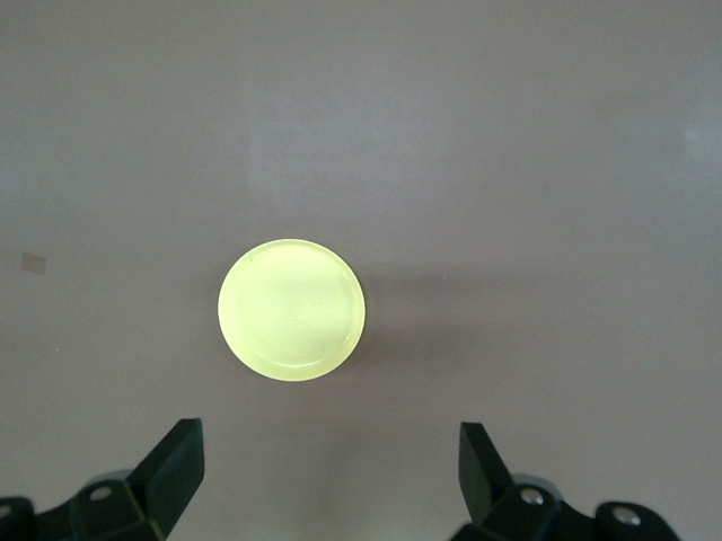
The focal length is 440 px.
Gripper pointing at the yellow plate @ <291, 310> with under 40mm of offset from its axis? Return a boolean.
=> False
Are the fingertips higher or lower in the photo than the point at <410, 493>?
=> Higher
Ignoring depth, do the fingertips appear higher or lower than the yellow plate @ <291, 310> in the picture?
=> Lower
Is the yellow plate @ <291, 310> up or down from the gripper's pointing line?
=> Down
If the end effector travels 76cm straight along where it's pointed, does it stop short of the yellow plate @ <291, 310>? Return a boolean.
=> False
